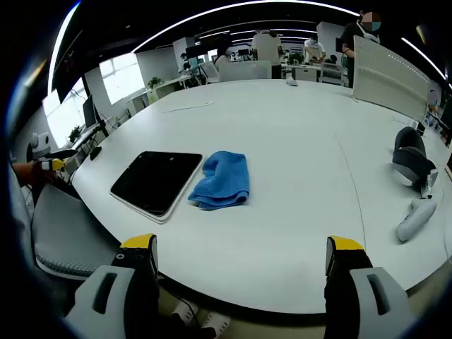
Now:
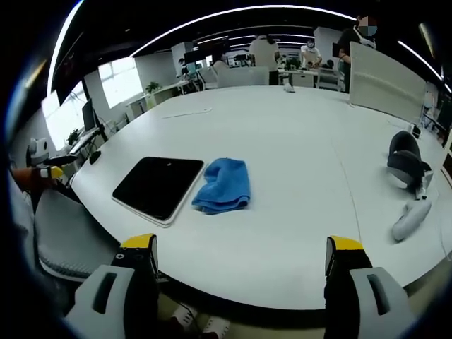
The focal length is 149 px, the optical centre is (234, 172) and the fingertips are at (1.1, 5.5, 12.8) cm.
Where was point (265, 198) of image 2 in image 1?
[264, 194]
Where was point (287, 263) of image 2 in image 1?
[286, 263]
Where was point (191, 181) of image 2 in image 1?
[188, 175]
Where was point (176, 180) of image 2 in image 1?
[173, 174]
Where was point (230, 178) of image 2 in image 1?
[229, 172]
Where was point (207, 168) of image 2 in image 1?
[206, 162]
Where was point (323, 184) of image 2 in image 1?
[326, 180]
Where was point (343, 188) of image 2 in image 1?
[347, 184]
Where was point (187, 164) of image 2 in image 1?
[186, 158]
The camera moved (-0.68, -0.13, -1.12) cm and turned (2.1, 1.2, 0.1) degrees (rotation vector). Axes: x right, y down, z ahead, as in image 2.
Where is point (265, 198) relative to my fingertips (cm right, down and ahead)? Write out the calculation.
In image 1: (264, 194)
Lens distortion: small
Without the rotation = (264, 194) rotated by (-2.1, -1.2, -0.1) degrees = (261, 199)
Parallax in x = 261 − 265 = -4 px, too small to triangulate
Depth ≈ 23.4 cm
Right of the camera ≈ 5.0 cm
Down from the camera ≈ 4.3 cm
From the fingertips = (right, down, depth) − fingertips = (5.0, 4.3, 23.4) − (1.1, 5.5, 12.8) = (3.9, -1.2, 10.6) cm
Would the fingertips close on that exact spot? no
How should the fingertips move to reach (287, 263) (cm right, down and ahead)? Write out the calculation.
In image 1: (286, 263)
Lens distortion: too large to triangulate
Depth ≈ 15.2 cm
Right of the camera ≈ 6.7 cm
Down from the camera ≈ 11.4 cm
From the fingertips = (right, down, depth) − fingertips = (6.7, 11.4, 15.2) − (1.1, 5.5, 12.8) = (5.6, 5.9, 2.4) cm
Would the fingertips close on that exact spot? no
